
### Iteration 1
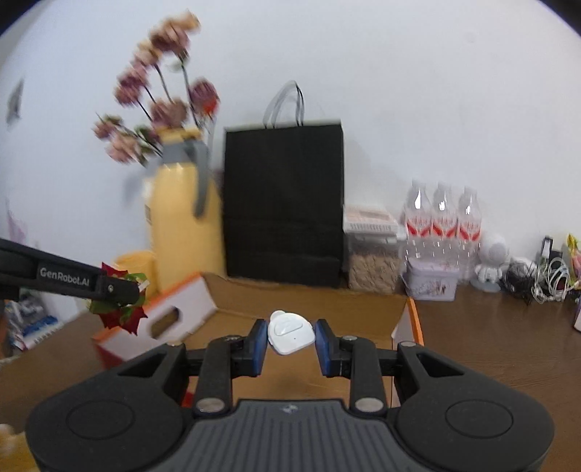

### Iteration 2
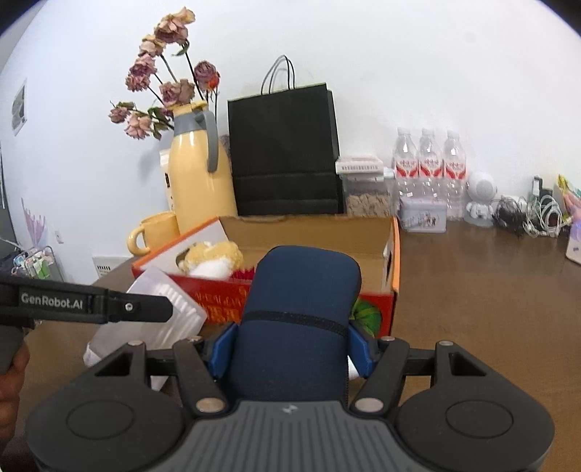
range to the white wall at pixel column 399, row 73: 0.507m
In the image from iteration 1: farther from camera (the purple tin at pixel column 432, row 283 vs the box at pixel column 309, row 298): the purple tin
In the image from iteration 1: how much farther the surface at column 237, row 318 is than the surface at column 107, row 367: 0.189m
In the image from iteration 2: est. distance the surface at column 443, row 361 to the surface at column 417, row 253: 0.404m
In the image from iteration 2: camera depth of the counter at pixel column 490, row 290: 0.303m
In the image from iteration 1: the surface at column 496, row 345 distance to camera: 0.316m
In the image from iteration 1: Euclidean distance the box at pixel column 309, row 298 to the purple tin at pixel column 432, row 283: 0.261m
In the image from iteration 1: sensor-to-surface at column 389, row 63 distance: 0.466m
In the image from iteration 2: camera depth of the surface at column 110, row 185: 0.904m
